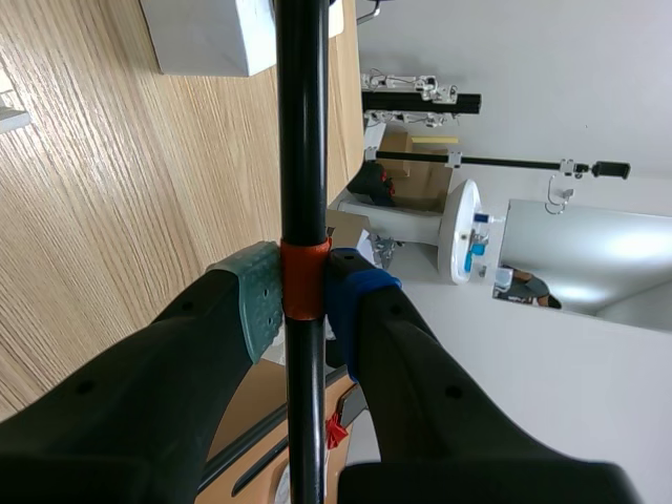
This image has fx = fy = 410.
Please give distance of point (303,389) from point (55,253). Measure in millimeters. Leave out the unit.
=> 207
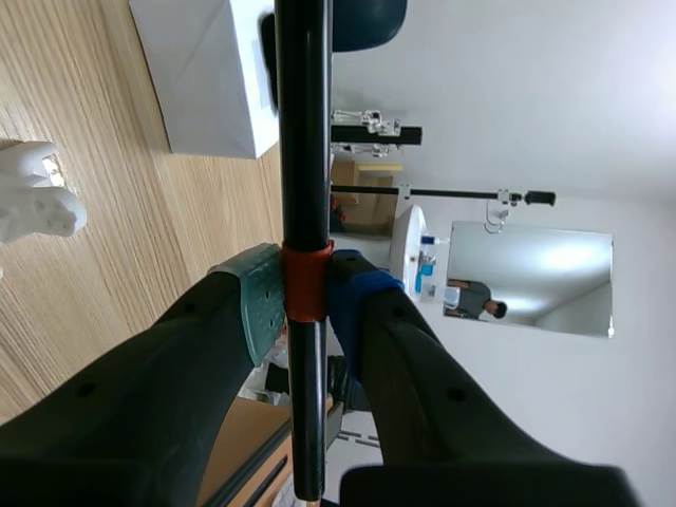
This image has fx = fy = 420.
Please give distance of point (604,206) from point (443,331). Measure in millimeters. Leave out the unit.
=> 1201
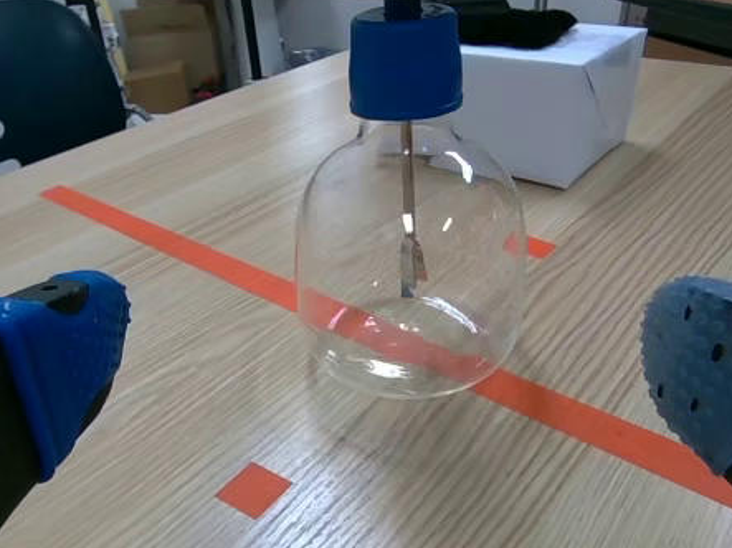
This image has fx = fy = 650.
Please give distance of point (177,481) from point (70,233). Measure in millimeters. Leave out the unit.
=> 249
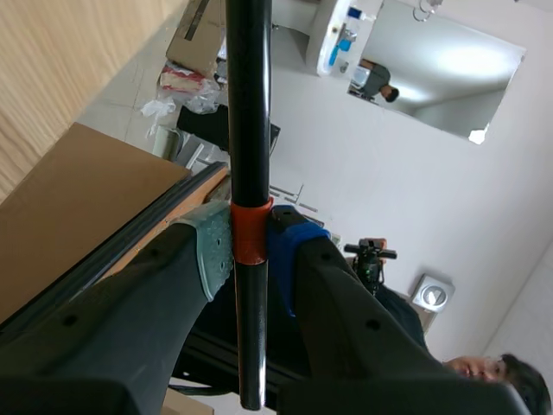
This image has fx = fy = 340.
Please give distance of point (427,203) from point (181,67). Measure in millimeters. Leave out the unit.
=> 1711
